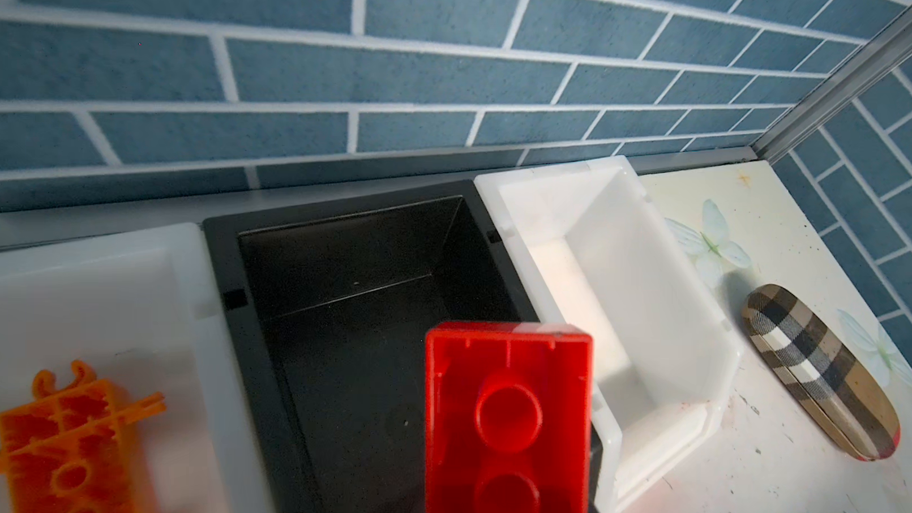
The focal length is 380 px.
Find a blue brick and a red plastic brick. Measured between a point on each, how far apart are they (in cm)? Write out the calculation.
Blue brick: at (422, 6), depth: about 19.8 cm
Red plastic brick: at (475, 481), depth: about 7.3 cm
Offset across the image: about 17.5 cm
Depth offset = 19.8 - 7.3 = 12.5 cm
Straight-line distance = sqrt(offset across the image^2 + depth offset^2) = sqrt(17.5^2 + 12.5^2) = 21.5 cm
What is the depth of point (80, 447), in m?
0.15
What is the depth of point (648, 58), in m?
0.30
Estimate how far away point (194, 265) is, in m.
0.14
